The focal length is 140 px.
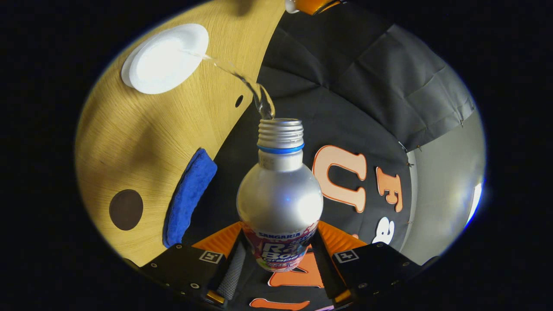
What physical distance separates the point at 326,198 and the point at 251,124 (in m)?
0.452

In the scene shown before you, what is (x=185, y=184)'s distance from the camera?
262mm

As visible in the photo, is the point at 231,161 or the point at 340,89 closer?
the point at 231,161

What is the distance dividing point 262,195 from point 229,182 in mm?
398

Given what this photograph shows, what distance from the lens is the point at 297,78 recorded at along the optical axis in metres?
0.636

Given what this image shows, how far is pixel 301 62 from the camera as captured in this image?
533 mm

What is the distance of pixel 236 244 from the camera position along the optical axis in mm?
86

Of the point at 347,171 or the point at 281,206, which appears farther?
the point at 347,171

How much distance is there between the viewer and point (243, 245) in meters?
0.099

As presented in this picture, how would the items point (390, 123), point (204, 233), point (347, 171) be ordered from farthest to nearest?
point (390, 123), point (347, 171), point (204, 233)

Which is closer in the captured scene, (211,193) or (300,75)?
(211,193)

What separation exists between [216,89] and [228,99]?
10.2 cm

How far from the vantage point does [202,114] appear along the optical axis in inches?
11.02

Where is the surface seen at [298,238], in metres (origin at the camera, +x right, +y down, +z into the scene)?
(0.014, 0.064, 0.082)

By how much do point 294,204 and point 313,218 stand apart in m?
0.022

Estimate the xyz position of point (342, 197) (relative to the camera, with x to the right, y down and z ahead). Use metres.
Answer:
(0.257, 0.173, 0.491)

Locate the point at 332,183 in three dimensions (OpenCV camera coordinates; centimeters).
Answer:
(21.5, 10.9, 50.8)

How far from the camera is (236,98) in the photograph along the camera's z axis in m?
0.420

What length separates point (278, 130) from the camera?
7.4 cm

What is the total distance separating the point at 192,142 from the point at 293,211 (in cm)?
31.2

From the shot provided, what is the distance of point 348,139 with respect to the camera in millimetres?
629

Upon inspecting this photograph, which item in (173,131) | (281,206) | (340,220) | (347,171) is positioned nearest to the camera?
(281,206)

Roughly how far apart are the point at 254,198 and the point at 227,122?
1.467ft
